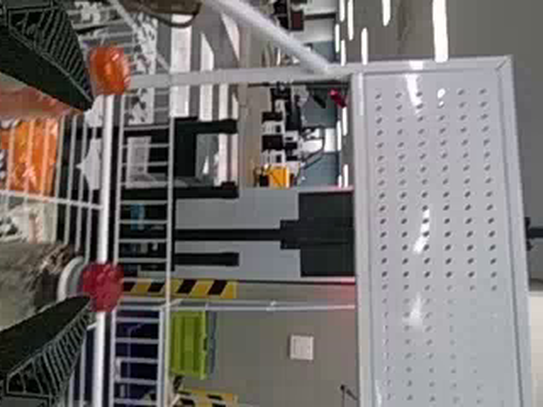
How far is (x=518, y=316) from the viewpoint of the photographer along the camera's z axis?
451 millimetres

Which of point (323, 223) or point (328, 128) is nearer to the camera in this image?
point (323, 223)

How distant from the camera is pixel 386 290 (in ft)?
1.510

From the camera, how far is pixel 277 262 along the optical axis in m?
2.068

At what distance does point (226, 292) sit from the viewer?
2.046 meters

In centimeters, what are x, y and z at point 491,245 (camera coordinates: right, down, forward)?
(26.0, 5.0, 45.9)

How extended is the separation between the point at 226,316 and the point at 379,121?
1829 mm

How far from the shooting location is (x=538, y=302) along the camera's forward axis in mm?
1983

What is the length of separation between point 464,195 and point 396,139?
0.105 m

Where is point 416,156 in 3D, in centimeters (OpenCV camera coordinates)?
(17.9, -5.8, 47.2)

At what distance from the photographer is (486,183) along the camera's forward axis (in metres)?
0.464

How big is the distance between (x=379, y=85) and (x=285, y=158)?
8.398 metres

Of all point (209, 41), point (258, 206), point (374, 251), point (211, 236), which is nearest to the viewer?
point (374, 251)

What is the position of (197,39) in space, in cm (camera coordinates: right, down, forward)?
(-84.2, -186.3, 409.9)

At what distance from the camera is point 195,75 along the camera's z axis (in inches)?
20.00

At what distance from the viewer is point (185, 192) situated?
1713mm

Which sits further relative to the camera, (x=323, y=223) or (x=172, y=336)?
(x=172, y=336)

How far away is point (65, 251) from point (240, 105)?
6468mm

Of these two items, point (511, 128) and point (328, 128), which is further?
point (328, 128)

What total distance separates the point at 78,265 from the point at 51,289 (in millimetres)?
25

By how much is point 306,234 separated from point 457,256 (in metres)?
0.917

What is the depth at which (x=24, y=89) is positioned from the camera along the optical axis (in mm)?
263

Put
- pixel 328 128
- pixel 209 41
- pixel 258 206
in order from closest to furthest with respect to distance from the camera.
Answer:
pixel 258 206 < pixel 209 41 < pixel 328 128
